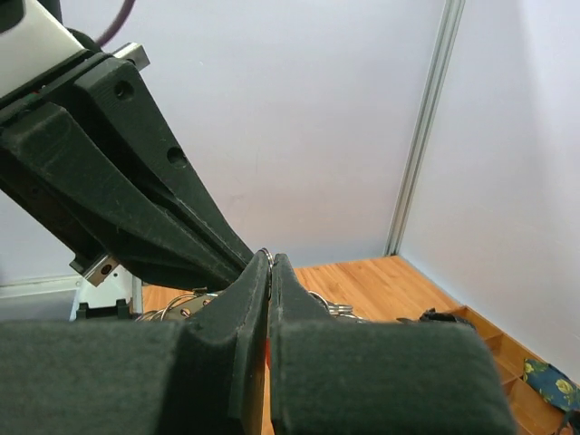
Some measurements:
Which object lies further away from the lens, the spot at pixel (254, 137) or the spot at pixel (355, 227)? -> I think the spot at pixel (355, 227).
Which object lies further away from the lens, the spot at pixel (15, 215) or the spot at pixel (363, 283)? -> I think the spot at pixel (363, 283).
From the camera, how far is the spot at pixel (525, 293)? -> 0.726 m or so.
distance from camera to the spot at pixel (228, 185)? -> I'd say 0.834 m.
